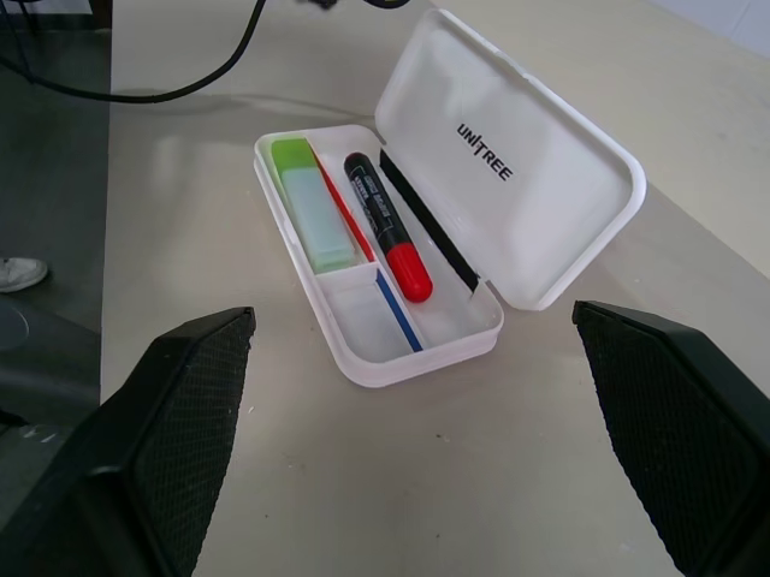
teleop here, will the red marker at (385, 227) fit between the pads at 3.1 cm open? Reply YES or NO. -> YES
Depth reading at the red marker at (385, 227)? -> 28.3 cm
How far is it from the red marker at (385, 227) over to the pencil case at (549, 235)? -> 9.3 cm
